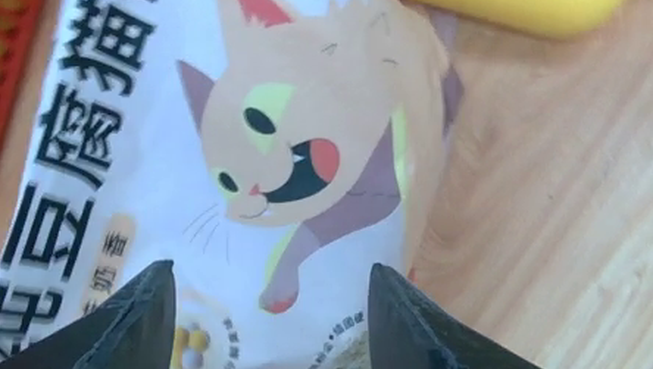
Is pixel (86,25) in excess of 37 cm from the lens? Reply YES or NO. NO
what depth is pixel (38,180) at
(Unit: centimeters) 19.0 cm
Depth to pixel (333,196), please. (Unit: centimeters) 24.1 cm
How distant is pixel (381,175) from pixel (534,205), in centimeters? 11.1 cm
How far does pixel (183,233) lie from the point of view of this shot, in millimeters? 219 mm
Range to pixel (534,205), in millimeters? 323 mm
